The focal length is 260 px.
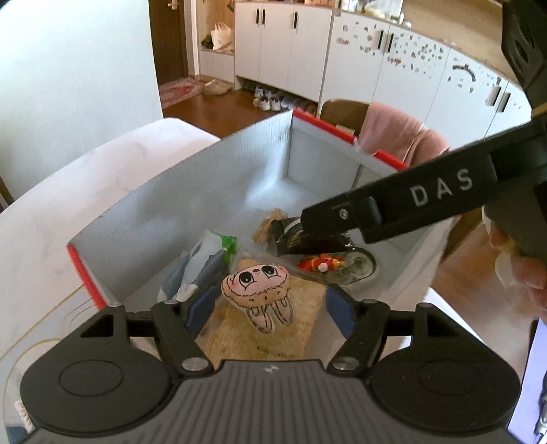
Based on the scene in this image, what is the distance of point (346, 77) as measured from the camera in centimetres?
145.6

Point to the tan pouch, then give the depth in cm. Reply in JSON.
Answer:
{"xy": [274, 342], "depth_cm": 17.4}

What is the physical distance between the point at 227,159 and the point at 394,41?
154.1 cm

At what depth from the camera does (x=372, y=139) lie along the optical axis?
48.6 centimetres

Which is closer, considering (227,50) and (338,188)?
(338,188)

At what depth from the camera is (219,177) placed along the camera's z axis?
244 mm

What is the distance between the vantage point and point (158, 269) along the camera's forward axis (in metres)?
0.238

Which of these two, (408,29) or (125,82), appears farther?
(408,29)

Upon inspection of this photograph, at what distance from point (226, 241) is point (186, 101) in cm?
235.0

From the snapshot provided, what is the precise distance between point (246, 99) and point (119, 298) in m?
2.284

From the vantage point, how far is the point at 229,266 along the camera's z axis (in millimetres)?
211

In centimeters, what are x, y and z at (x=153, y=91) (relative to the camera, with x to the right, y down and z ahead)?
(-54.3, -63.7, 98.3)

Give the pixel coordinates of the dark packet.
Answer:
(308, 239)

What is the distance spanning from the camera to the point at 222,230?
0.280m

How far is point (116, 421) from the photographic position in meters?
0.034

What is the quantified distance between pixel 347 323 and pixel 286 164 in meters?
0.258

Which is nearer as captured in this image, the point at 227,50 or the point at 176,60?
the point at 227,50

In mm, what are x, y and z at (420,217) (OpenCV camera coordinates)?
(45, -3, 68)

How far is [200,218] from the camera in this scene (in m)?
0.252
